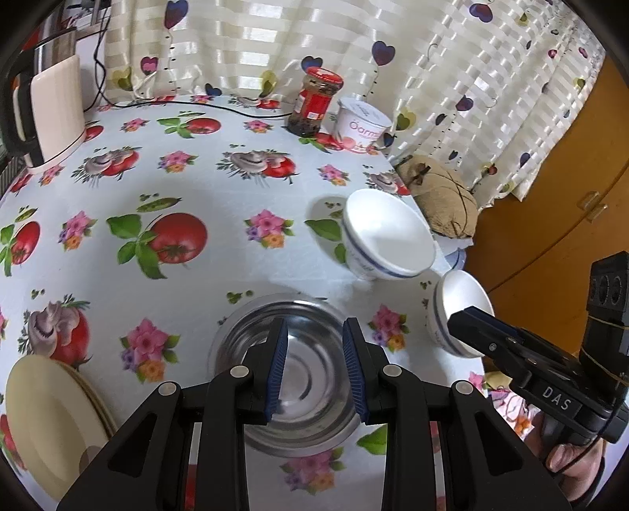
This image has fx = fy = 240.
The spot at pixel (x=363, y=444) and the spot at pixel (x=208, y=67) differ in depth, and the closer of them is the spot at pixel (x=363, y=444).
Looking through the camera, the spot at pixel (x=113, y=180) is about 22.5 centimeters away.
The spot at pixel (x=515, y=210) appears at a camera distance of 66.9 centimeters.
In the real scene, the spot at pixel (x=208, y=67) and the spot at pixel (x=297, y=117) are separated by 22.8 centimeters, point to point.
